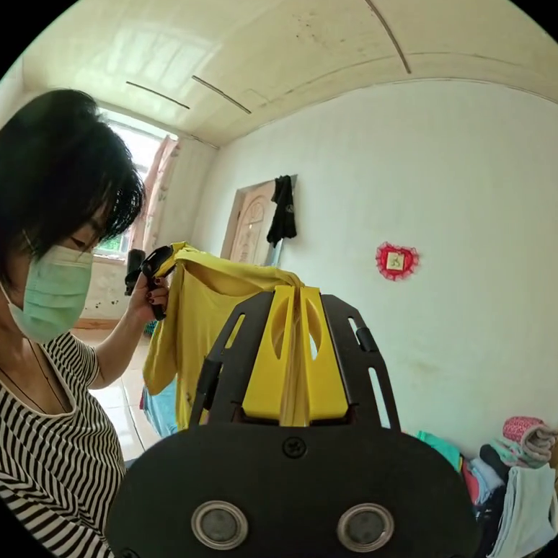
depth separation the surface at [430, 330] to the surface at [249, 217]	4.3 feet.
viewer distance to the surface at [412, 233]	3.4 feet.
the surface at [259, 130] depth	7.5 feet.
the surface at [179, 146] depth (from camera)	8.6 feet.
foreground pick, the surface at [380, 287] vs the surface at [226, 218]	The surface at [380, 287].
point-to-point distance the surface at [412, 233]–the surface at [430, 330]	1.9 feet.
